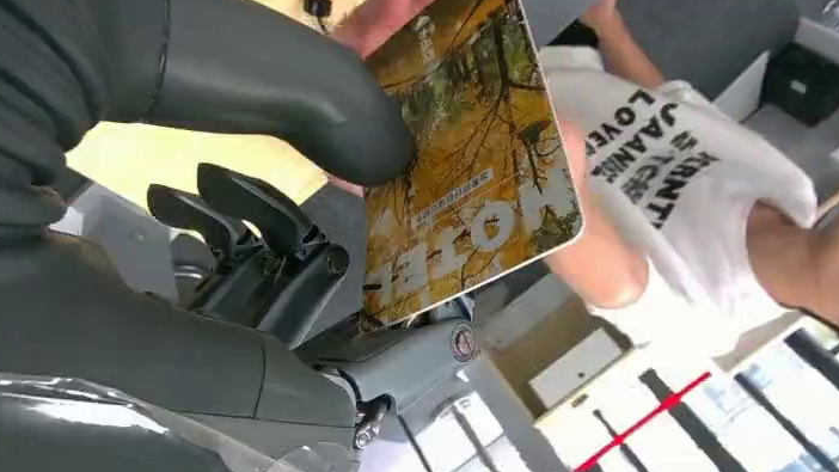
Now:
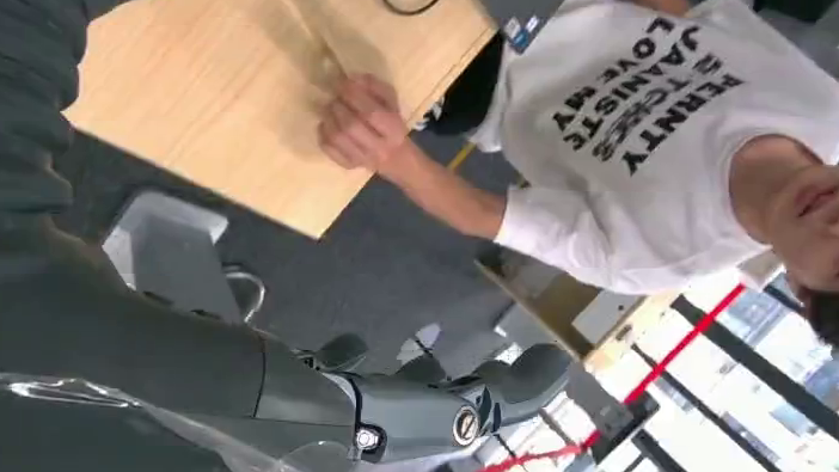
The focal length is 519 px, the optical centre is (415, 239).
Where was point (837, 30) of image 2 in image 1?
[834, 138]
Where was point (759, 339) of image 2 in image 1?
[728, 427]
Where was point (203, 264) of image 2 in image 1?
[157, 259]
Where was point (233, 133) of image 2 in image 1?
[141, 136]
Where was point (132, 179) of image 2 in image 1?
hidden
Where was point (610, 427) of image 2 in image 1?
out of view
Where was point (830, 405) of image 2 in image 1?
out of view
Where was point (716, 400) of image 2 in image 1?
out of view
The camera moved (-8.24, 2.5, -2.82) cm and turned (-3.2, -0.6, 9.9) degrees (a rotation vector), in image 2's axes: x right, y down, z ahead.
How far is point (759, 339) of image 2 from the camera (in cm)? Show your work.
In image 1: (728, 427)
Lens distortion: small
Corrected for the turn = (728, 427) rotated by (3.2, 0.6, -9.9) degrees = (756, 340)
Shift in x = 756 - 759 = -3 px, too small to triangulate
Depth ≈ 393.7 cm
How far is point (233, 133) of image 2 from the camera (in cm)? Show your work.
In image 1: (141, 136)
Lens distortion: small
Corrected for the turn = (141, 136) rotated by (3.2, 0.6, -9.9) degrees = (129, 155)
Shift in x = 129 - 233 = -104 px
Pixels from centre = 129 - 415 = -286 px
Depth = (focal length · move right - pixels from centre · move ahead) / shift = (519 · (-8.24) - (-286) · (-2.82)) / (-104) = (-4276.56 - 806.52) / (-104) = -5083.08 / (-104) = 48.9 cm
